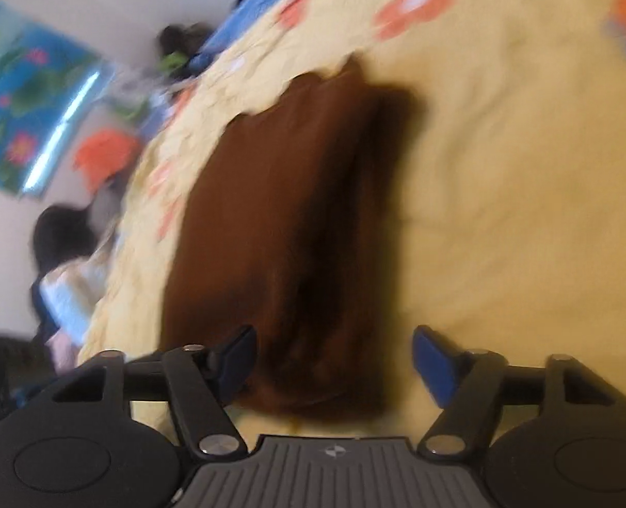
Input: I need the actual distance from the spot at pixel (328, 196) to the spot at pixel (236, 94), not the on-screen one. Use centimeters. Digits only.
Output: 42
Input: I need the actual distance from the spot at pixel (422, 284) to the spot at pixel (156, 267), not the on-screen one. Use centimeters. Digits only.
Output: 43
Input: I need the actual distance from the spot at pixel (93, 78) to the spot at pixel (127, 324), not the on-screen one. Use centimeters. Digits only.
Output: 254
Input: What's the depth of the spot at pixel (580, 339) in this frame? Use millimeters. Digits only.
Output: 106
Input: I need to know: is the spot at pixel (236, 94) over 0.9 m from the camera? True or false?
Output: false
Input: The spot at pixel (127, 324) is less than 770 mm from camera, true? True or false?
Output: true
